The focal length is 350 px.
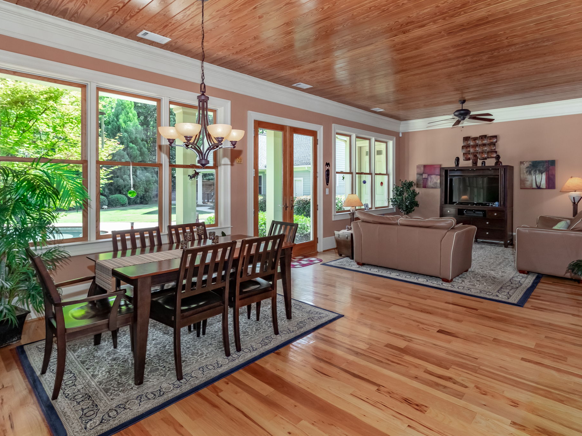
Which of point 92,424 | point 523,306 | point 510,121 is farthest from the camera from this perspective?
point 510,121

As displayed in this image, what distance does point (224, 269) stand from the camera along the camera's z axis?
2.89 m

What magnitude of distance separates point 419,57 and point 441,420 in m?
4.15

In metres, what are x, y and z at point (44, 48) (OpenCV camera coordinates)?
(-2.43, -1.68, 3.40)

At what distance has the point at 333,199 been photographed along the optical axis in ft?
23.0

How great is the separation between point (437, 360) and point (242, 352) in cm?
150

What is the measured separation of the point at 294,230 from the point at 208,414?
1905 mm

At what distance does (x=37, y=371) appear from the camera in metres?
2.46

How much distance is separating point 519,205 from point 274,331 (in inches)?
271

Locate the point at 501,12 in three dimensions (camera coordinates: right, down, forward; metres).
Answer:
(2.00, -1.95, 3.38)

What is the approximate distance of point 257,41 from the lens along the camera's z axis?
3.97m

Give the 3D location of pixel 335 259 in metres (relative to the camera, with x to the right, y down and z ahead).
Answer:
(0.77, 0.72, 6.08)

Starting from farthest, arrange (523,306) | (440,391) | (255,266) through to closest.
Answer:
(523,306) > (255,266) > (440,391)

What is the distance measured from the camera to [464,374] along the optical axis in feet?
8.18

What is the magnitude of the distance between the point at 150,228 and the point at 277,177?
9.46ft

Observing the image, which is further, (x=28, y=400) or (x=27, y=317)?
(x=27, y=317)

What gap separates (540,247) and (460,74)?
269 centimetres

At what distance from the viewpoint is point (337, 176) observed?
717 cm

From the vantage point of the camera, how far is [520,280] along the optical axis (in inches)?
188

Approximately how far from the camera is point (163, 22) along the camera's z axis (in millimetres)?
3479

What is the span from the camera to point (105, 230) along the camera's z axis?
391cm

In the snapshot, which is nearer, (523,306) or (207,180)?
(523,306)

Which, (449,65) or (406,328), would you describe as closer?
(406,328)
